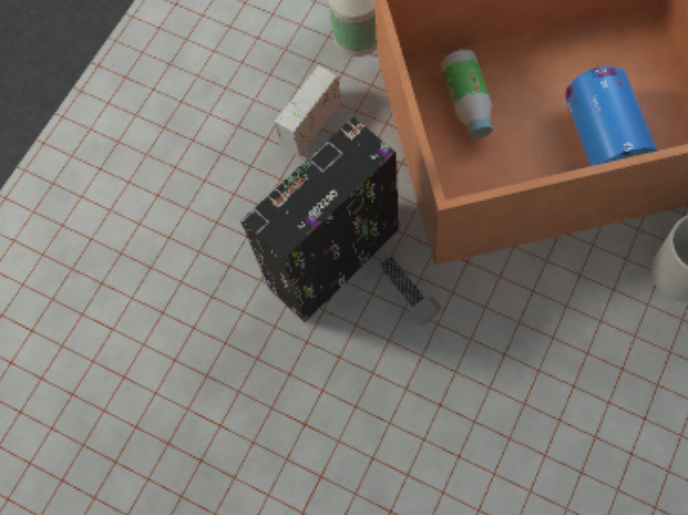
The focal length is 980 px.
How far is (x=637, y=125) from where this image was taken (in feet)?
3.753

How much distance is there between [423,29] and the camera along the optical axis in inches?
48.27

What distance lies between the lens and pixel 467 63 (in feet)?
4.012

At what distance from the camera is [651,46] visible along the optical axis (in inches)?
49.90

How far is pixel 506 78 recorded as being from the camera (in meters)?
1.264

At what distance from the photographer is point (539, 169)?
47.86 inches

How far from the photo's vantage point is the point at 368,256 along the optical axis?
1182mm

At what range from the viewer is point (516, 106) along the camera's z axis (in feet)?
4.096
